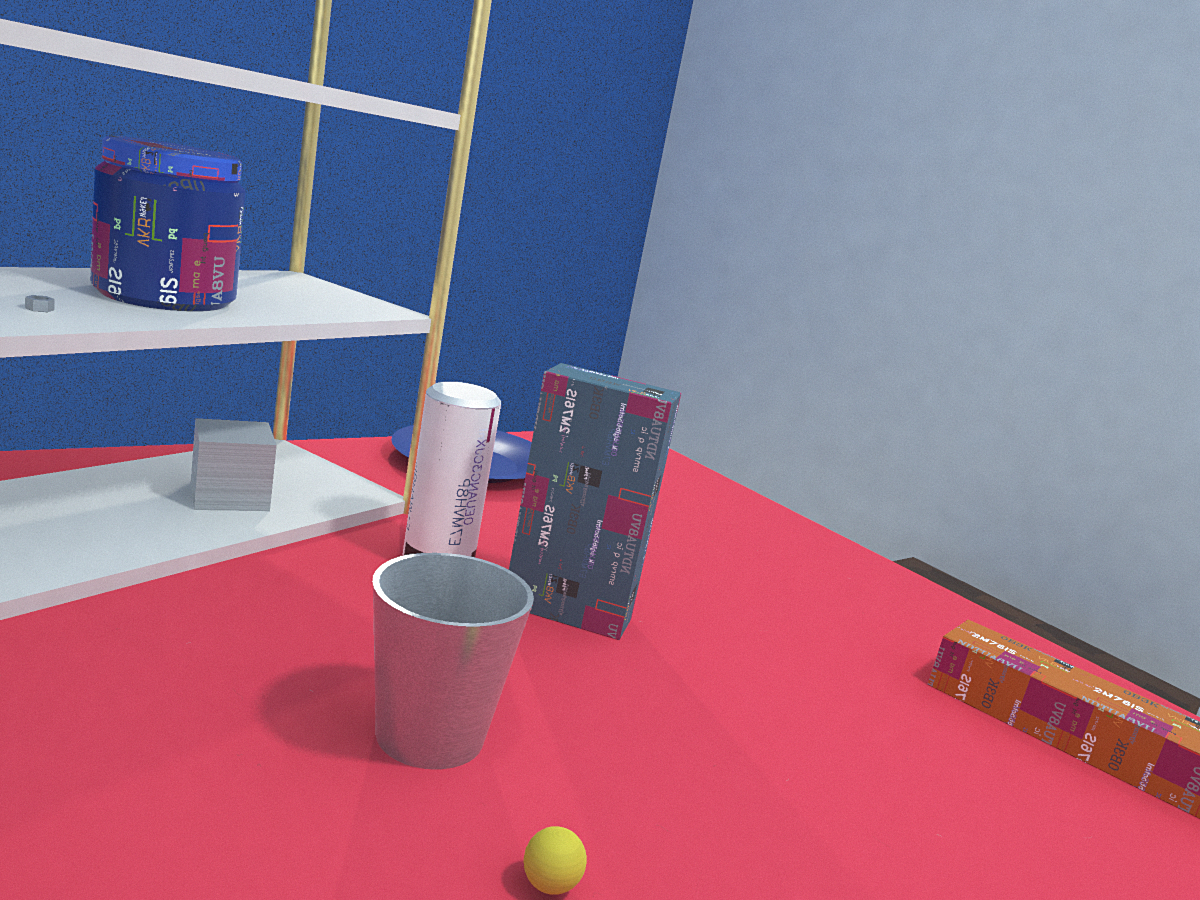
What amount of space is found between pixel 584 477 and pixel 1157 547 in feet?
8.588

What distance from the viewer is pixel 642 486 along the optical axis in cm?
64.3

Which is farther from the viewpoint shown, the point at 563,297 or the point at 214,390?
the point at 563,297

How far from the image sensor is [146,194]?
60.1cm

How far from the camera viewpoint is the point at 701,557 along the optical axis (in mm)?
847

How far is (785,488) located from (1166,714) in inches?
117.04

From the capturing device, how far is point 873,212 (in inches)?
128.61

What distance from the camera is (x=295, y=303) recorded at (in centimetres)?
72.5

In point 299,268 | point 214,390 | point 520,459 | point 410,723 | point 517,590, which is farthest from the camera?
point 214,390

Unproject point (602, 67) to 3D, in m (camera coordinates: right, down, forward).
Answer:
(0.009, -1.362, 3.523)

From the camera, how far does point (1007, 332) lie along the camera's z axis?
2.987m

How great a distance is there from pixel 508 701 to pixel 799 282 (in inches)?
121.85

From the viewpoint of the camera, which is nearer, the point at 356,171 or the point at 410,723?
the point at 410,723

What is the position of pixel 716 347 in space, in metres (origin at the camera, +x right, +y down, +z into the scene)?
(0.443, -0.390, 3.763)

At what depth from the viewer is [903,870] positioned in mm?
498

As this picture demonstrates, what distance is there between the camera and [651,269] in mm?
3963

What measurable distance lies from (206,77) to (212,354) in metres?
2.493
